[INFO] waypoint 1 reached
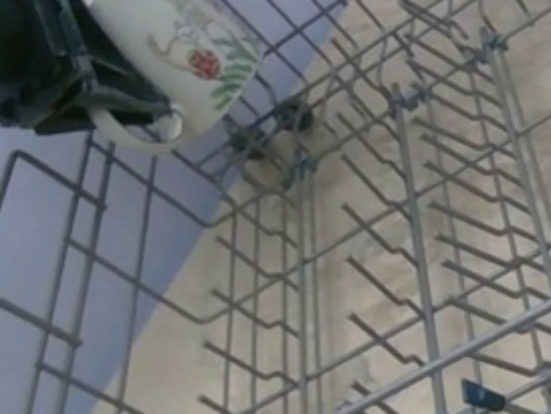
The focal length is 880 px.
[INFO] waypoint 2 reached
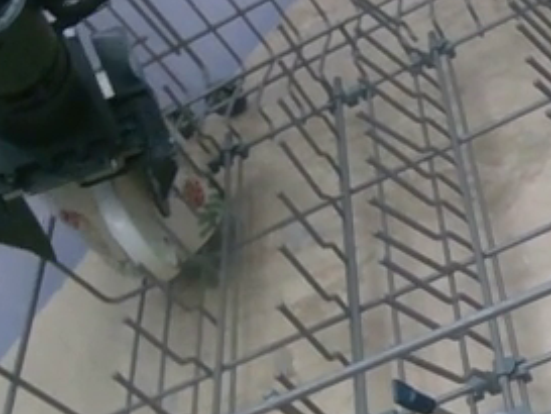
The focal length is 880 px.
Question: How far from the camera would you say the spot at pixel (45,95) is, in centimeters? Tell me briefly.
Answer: 50.7 cm or so.

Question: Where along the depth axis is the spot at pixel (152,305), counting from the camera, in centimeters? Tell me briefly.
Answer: Estimated at 71.2 cm.

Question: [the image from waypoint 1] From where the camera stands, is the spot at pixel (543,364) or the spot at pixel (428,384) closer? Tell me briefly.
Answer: The spot at pixel (543,364) is nearer the lens.

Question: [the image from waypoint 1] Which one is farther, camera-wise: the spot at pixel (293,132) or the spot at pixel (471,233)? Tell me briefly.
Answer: I'd go with the spot at pixel (293,132).

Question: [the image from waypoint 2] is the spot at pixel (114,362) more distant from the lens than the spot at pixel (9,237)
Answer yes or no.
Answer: yes

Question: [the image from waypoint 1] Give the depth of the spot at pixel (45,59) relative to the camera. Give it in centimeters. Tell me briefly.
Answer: Maybe 57.9 cm.

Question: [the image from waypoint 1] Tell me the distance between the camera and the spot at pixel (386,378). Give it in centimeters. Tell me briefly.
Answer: Looks like 58.1 cm.

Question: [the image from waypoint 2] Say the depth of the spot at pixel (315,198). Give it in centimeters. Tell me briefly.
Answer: Estimated at 68.0 cm.

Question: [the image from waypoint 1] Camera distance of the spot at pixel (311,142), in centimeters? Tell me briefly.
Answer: Looks like 80.0 cm.

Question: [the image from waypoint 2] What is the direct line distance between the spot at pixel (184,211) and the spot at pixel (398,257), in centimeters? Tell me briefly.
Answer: Best guess: 15.5 cm.

